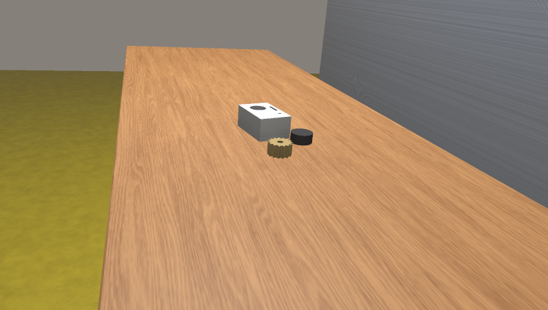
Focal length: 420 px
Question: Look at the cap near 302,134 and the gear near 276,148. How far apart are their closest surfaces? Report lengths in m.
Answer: 0.034 metres

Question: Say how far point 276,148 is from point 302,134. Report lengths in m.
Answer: 0.073 metres

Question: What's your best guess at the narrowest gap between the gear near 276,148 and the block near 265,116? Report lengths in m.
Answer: 0.037 metres

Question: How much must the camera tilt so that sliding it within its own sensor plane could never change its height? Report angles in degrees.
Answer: 68 degrees

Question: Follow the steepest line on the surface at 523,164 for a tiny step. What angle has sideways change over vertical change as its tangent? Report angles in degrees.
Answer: 0 degrees

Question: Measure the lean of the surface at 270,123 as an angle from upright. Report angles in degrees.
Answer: 0 degrees

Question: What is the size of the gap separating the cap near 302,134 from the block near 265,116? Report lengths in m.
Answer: 0.004 metres

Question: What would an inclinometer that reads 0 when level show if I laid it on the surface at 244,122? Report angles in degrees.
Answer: 90 degrees

